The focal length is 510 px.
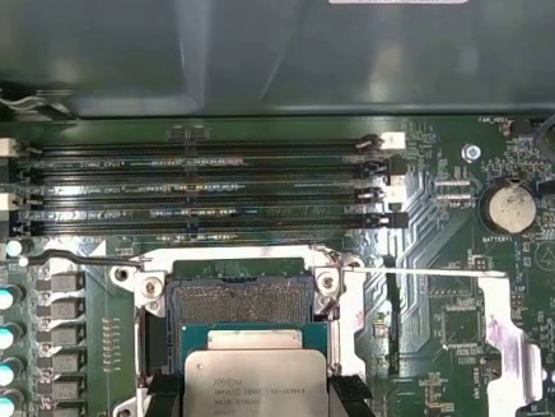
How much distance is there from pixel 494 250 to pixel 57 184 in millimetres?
184

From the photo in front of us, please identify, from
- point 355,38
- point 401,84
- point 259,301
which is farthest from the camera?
point 259,301

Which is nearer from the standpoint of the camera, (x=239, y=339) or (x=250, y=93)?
(x=239, y=339)

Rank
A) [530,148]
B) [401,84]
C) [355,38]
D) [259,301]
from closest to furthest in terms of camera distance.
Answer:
[355,38]
[401,84]
[259,301]
[530,148]

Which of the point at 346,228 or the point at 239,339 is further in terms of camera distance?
the point at 346,228

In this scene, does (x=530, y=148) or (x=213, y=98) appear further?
(x=530, y=148)

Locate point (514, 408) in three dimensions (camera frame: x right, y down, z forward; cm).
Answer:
(7.5, 6.3, 16.7)

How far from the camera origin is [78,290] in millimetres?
195

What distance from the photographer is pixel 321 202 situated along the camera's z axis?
210mm

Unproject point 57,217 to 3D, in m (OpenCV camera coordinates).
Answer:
(-0.088, 0.004, 0.194)

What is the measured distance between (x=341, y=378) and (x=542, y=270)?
0.406ft

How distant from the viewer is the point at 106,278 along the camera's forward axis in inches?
7.81

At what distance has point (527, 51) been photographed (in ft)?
0.49

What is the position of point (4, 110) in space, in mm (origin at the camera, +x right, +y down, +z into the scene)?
(-105, -38, 183)

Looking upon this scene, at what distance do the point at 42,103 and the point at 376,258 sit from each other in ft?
0.48

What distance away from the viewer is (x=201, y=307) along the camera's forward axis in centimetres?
20.0

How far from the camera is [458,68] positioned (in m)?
0.16

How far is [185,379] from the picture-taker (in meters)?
0.15

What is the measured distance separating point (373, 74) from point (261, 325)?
0.286 ft

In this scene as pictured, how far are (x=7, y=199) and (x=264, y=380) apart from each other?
0.370 ft

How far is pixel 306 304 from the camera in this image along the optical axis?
8.08 inches

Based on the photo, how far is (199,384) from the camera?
145 millimetres

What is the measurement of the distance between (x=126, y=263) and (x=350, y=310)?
92 millimetres
